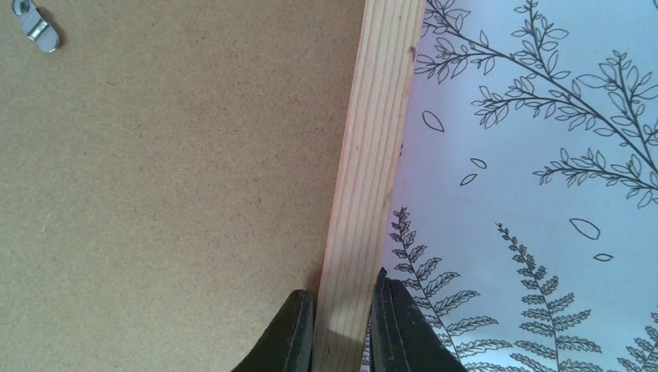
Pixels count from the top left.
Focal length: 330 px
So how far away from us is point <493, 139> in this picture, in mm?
Around 95 millimetres.
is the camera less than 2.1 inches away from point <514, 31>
no
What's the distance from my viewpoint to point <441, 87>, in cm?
Depth: 9.6 centimetres.
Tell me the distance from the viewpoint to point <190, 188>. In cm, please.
10.1 centimetres.
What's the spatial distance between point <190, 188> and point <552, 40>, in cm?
Roughly 11.1 centimetres.
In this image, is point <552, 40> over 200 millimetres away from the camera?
no
